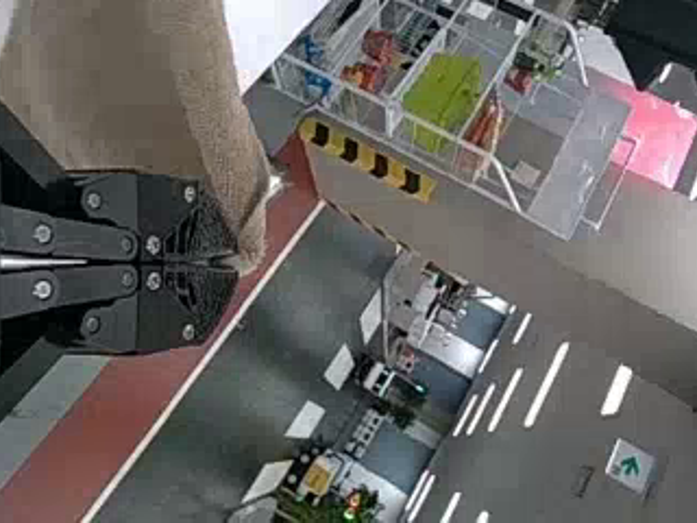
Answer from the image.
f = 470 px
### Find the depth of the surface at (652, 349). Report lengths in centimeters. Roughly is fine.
233 centimeters.

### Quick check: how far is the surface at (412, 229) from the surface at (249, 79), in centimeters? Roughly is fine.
Straight line: 220 centimeters.

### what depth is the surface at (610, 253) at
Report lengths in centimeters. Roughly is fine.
Close to 216 centimeters.

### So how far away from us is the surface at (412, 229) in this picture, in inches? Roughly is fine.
Maybe 112 inches.

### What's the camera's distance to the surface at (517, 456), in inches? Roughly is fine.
225 inches or so.

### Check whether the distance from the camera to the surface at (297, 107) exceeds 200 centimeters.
yes

